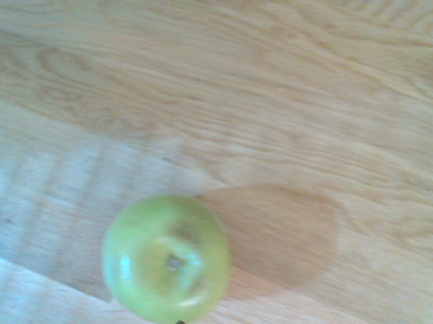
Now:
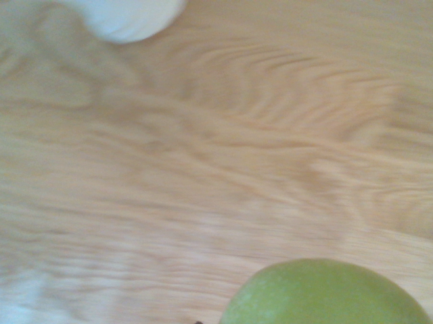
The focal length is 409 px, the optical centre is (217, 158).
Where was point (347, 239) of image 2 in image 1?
out of view
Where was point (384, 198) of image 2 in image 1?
out of view
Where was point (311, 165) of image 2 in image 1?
out of view
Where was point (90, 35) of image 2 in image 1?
out of view
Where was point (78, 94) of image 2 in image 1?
out of view
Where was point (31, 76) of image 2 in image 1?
out of view
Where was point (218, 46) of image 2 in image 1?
out of view
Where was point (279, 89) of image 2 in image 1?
out of view
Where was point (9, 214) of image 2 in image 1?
[154, 75]
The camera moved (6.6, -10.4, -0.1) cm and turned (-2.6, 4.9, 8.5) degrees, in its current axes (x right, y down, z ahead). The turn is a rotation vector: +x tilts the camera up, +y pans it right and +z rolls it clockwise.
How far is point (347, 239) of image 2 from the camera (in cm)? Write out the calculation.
Match in image 1: out of view, so can't triangulate
Estimated depth ≈ 31.8 cm
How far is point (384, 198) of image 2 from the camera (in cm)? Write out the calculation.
Match in image 1: out of view, so can't triangulate
Estimated depth ≈ 32.8 cm
